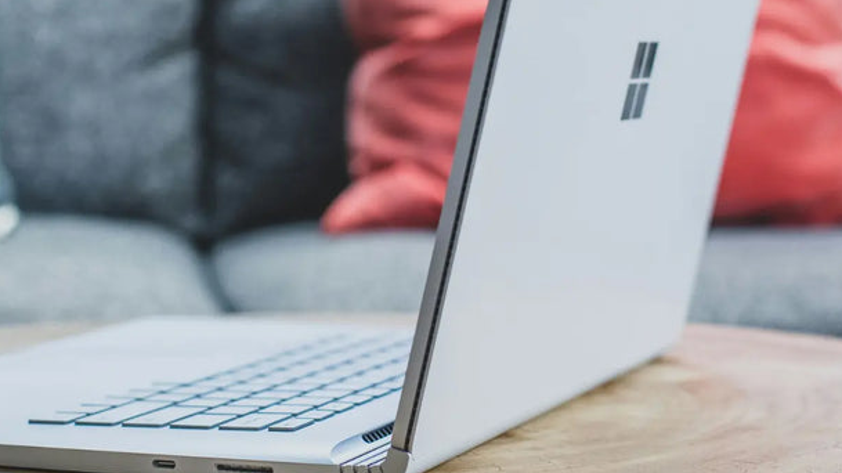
Query: Checking: how far is the sofa backrest seen at (250, 47) from the laptop keyboard seen at (259, 389)?
Result: ~0.8 m
Query: From the camera's point of view, which is nearer: the laptop keyboard seen at (259, 389) or the sofa backrest seen at (250, 47)?
Result: the laptop keyboard
